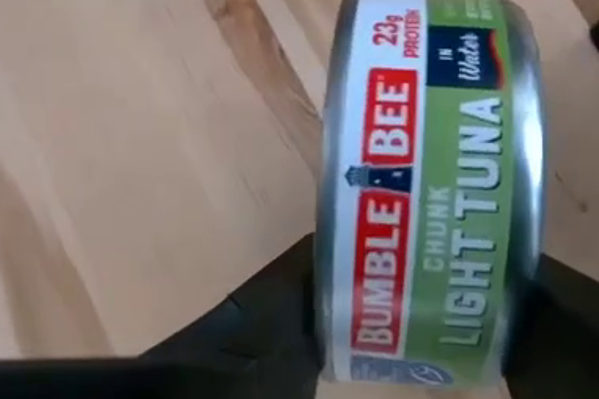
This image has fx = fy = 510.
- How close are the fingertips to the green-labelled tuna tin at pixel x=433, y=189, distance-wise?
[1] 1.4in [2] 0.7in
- [1]
